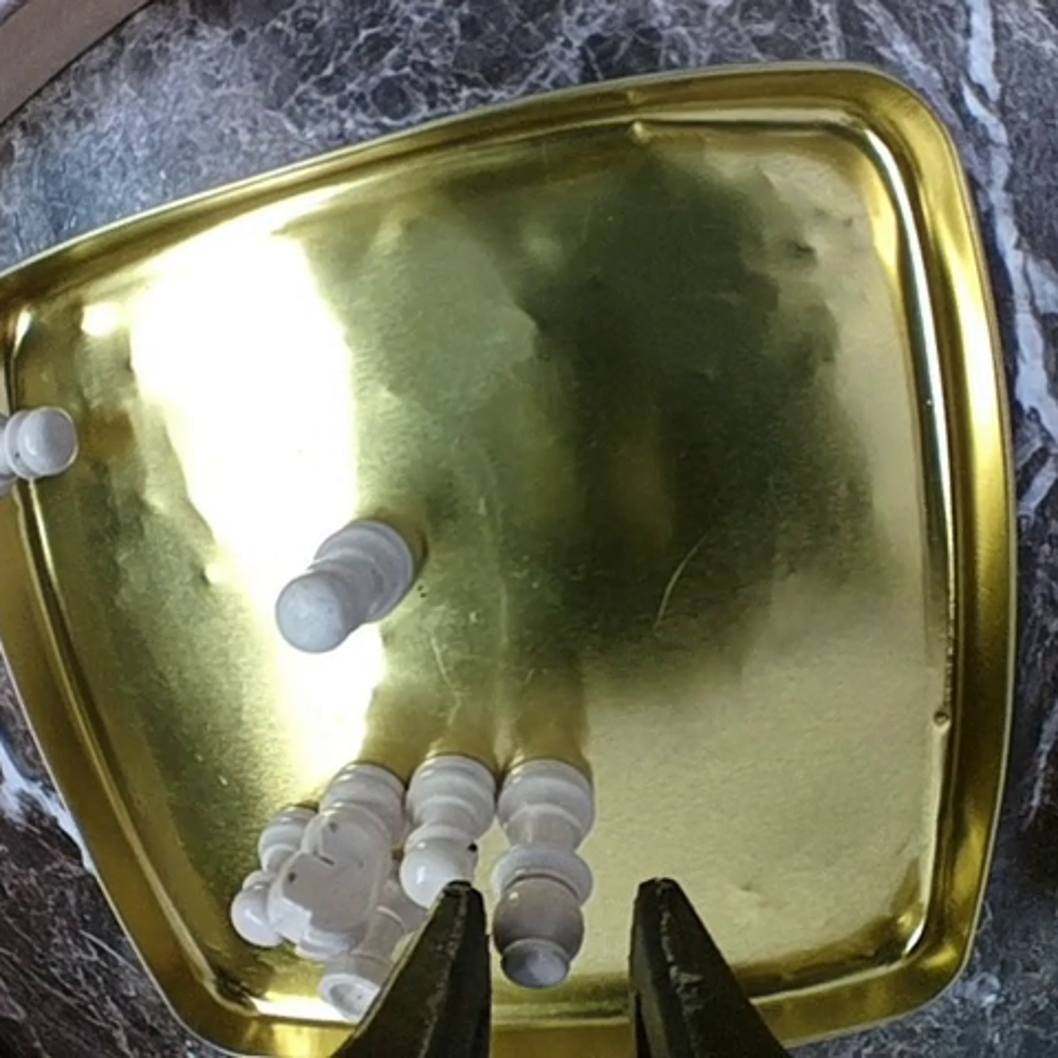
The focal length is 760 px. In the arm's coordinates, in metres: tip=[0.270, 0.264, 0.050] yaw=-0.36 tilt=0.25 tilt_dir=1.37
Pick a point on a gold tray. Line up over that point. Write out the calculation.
Gold tray: pixel (644, 340)
Going straight down, the gripper lands at: (560, 910)
Error right in the image ≈ 0.012 m
Error up in the image ≈ 0.076 m
Image right, in the arm's axes = (cos(yaw), sin(yaw)) = (cos(-0.36), sin(-0.36)) = (0.936, -0.352)
Image up, in the arm's axes = (-sin(yaw), cos(yaw)) = (0.352, 0.936)
Move = error right × image right + error up × image up = 0.012 × (0.936, -0.352) + 0.076 × (0.352, 0.936) = (0.038, 0.067) m
Target = tip + move = (0.270, 0.264) + (0.038, 0.067) = (0.308, 0.331) m
Length of the move = √(0.038² + 0.067²) = 0.077 m
Lined up before the move (within 0.02 m)? 0.077 ≥ 0.02, so no
